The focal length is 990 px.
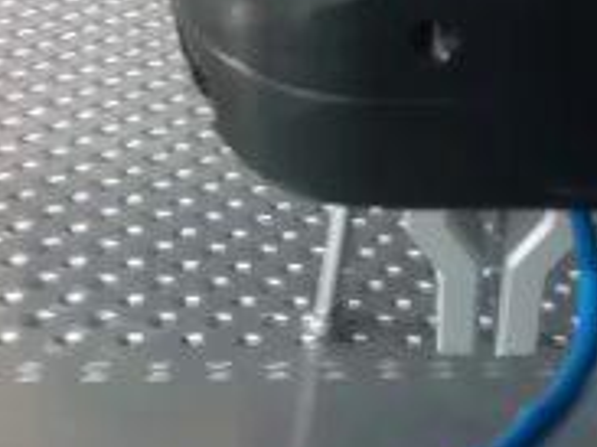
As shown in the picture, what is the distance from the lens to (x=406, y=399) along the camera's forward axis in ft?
1.11

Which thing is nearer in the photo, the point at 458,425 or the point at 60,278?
the point at 458,425

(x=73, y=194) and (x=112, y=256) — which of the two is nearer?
(x=112, y=256)

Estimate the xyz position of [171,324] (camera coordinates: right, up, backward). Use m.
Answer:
(-0.045, -0.036, -0.356)

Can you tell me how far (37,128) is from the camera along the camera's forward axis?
44.3 centimetres

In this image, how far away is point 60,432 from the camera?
1.024 feet

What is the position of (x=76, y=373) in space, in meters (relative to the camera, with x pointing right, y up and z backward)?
(-0.072, -0.049, -0.332)

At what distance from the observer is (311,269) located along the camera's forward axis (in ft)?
1.28

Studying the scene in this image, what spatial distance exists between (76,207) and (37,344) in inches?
3.05

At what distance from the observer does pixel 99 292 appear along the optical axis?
365 millimetres

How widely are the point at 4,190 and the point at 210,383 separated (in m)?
0.13

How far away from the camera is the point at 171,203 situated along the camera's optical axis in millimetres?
413

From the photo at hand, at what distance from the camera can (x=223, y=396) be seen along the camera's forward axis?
0.33 metres

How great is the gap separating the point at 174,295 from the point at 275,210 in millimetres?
68

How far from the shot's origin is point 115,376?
333mm

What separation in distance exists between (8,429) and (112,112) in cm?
18.7

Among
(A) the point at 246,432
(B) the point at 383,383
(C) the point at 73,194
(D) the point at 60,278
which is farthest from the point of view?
(C) the point at 73,194

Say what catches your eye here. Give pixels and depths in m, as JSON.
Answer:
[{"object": "thin upright post", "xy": [334, 269], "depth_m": 0.348}]
